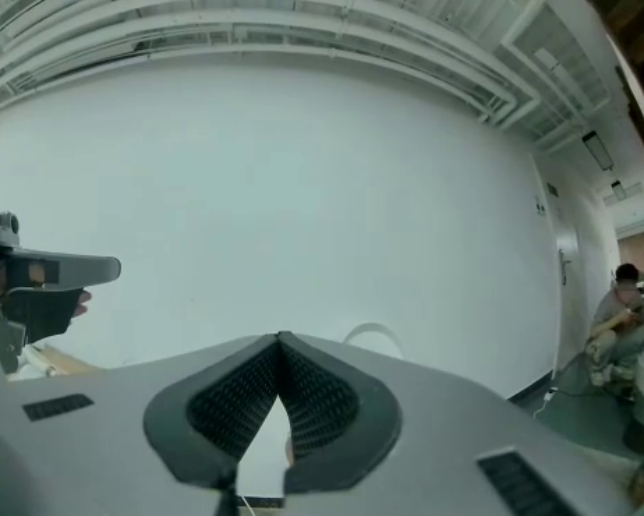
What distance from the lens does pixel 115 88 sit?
2.257ft

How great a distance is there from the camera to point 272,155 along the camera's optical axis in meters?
0.913

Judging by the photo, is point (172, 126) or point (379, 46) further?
point (379, 46)

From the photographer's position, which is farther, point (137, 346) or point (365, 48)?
point (365, 48)

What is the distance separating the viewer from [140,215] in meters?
0.705

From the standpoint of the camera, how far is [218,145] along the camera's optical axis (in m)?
0.845

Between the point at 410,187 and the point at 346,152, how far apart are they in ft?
1.296

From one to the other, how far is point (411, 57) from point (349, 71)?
0.548 metres

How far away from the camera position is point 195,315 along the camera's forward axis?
732 mm

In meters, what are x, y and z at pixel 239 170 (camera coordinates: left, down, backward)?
(0.374, -0.401, -0.859)

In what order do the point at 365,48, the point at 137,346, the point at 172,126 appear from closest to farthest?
1. the point at 137,346
2. the point at 172,126
3. the point at 365,48

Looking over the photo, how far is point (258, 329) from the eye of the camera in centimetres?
79.6

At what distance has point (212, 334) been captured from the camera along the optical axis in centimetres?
74.2

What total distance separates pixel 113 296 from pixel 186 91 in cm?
119.4

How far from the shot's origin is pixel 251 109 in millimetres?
920

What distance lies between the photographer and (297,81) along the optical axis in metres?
1.028

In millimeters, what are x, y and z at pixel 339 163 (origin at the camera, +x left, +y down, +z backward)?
(-99, -467, -999)

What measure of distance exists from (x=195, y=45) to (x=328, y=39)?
0.887m

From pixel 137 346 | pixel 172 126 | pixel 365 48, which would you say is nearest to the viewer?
pixel 137 346

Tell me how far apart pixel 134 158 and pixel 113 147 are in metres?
0.193

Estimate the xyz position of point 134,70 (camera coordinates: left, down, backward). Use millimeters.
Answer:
(1248, -1295, -736)

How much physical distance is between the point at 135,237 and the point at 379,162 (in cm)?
126.4

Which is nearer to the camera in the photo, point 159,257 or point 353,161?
point 159,257
